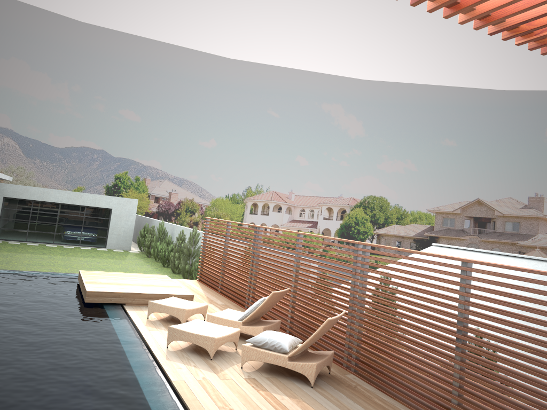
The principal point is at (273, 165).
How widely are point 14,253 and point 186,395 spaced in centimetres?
1674

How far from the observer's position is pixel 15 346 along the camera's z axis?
5831 mm

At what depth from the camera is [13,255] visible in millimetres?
18066

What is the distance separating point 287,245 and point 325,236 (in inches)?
50.2

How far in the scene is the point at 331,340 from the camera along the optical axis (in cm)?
681

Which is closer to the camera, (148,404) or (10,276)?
(148,404)

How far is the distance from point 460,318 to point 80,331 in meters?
5.17

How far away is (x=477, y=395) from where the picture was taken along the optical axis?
459cm

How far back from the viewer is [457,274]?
4.95 m

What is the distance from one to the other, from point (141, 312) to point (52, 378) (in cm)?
349

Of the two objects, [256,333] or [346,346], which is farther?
[256,333]

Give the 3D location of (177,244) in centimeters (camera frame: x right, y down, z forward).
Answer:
(-375, 311, 1846)

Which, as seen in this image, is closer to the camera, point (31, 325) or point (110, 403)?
point (110, 403)

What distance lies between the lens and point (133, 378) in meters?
5.21

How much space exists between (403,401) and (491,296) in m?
7.58

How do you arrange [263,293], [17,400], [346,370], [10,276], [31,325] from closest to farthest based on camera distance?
[17,400] < [346,370] < [31,325] < [263,293] < [10,276]

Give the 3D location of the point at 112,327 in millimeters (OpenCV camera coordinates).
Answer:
(-2452, 2477, 7210)

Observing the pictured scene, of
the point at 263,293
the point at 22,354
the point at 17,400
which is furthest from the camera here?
the point at 263,293

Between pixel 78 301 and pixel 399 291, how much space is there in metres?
6.01

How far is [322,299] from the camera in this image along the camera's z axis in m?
7.19

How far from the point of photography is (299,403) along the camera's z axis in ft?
16.6

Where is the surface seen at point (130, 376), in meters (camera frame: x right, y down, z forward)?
(-1.60, 2.36, 5.28)

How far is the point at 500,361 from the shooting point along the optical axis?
4.35 m
